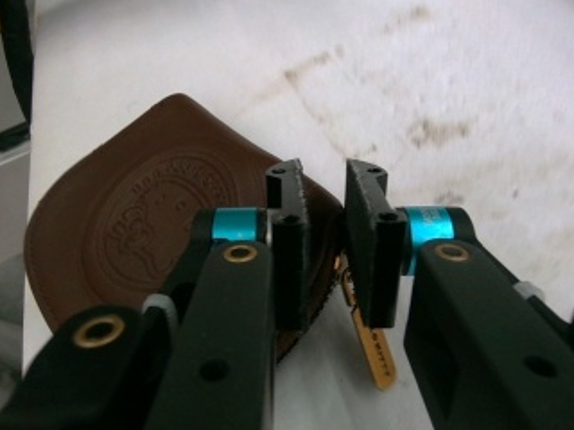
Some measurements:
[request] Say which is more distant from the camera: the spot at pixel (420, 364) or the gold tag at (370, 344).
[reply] The gold tag at (370, 344).
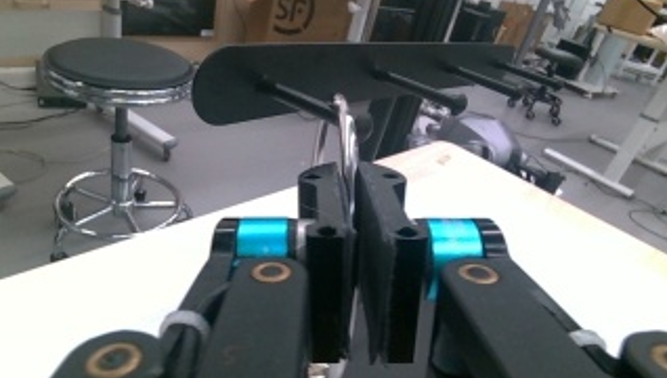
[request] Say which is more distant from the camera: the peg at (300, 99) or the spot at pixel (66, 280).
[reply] The spot at pixel (66, 280).
